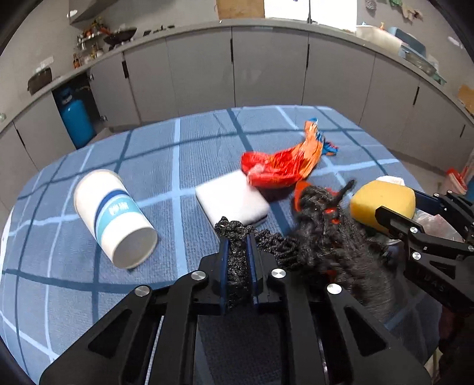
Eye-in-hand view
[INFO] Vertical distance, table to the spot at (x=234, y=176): 2.7cm
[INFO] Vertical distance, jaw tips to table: 3.4cm
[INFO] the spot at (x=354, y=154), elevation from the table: 0.0cm
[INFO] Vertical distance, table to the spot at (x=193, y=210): 0.0cm
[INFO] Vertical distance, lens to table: 15.6cm
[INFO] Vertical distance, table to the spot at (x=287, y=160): 2.9cm
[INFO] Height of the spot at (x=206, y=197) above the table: 2.6cm
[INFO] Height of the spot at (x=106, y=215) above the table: 5.1cm
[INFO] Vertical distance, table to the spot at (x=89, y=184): 6.2cm
